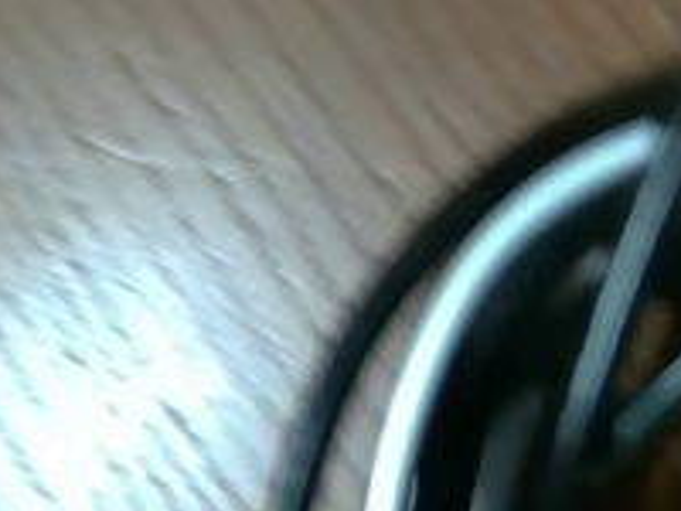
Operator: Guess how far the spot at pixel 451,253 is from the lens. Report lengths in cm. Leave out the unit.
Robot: 11
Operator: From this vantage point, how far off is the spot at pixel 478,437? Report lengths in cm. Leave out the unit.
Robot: 11
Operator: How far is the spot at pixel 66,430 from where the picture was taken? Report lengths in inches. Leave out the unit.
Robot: 5
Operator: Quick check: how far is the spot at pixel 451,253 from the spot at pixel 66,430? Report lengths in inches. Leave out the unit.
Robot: 2
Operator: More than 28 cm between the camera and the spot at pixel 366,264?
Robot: Nope
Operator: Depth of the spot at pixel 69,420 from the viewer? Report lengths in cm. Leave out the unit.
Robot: 12
